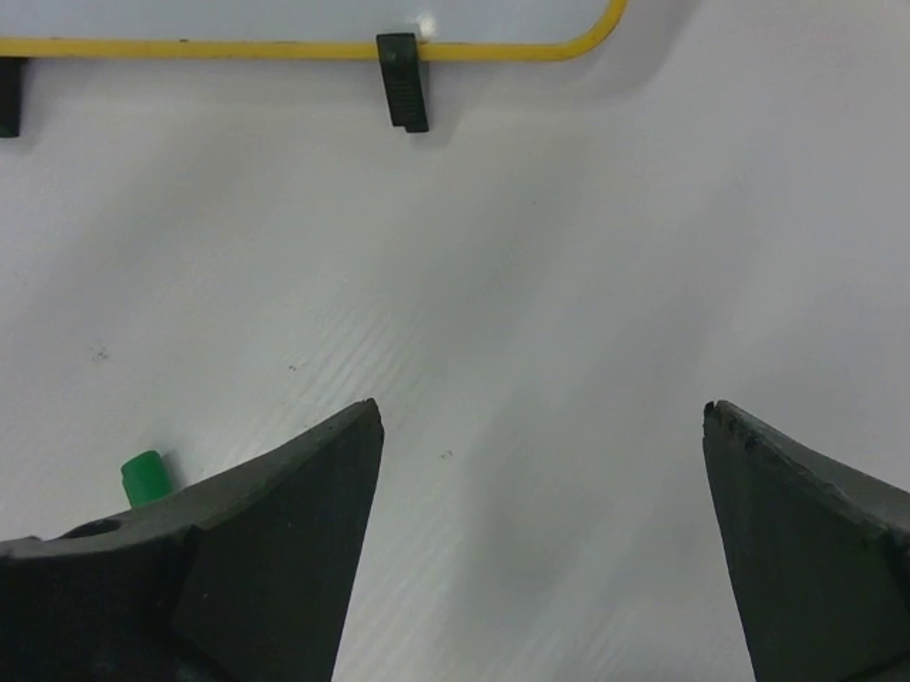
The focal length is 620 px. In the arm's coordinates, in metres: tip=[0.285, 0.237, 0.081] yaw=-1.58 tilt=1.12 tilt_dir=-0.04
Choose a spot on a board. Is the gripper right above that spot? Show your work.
Board: at (134, 29)
Where the gripper would land: (530, 436)
Offset right in the image ≈ -0.134 m
Offset up in the image ≈ 0.131 m
Image right, in the arm's axes = (cos(yaw), sin(yaw)) = (cos(-1.58), sin(-1.58)) = (-0.009, -1.000)
Image up, in the arm's axes = (-sin(yaw), cos(yaw)) = (1.000, -0.009)
Move = offset right * image right + offset up * image up = -0.134 * (-0.009, -1.000) + 0.131 * (1.000, -0.009) = (0.132, 0.133) m
New position = tip + move = (0.285, 0.237) + (0.132, 0.133) = (0.417, 0.370) m
Length of the move = sqrt(0.132^2 + 0.133^2) = 0.187 m
Lined up (within 0.02 m)? 0.187 >= 0.02, so no
